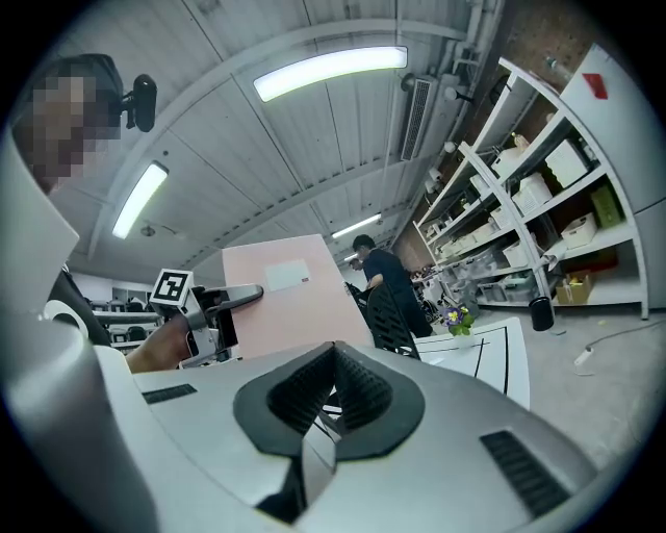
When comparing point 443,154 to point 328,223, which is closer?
point 443,154

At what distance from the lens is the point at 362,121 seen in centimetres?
160.2

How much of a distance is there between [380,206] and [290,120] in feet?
10.182

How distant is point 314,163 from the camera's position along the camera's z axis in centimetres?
206.1

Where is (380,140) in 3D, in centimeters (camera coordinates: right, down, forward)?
(70.5, -191.4, 199.4)

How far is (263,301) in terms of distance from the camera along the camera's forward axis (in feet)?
0.926

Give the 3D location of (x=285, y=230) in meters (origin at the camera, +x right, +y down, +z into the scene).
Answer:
(-1.104, -0.769, 3.427)

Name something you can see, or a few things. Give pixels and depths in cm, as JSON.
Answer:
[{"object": "folder", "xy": [286, 296], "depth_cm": 29.6}]

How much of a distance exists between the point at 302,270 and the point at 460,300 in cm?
304.6

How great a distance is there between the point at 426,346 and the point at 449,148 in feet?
7.209

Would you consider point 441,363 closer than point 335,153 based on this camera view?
Yes

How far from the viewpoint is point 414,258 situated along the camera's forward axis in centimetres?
535.3

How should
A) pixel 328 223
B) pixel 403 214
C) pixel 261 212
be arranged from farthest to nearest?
pixel 403 214, pixel 328 223, pixel 261 212

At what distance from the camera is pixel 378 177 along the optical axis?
286.6 centimetres

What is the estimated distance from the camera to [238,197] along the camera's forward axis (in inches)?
79.39

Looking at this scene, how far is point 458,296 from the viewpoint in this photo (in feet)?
7.628

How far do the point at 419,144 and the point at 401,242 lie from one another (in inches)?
171.12

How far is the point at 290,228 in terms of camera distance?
3.434 metres
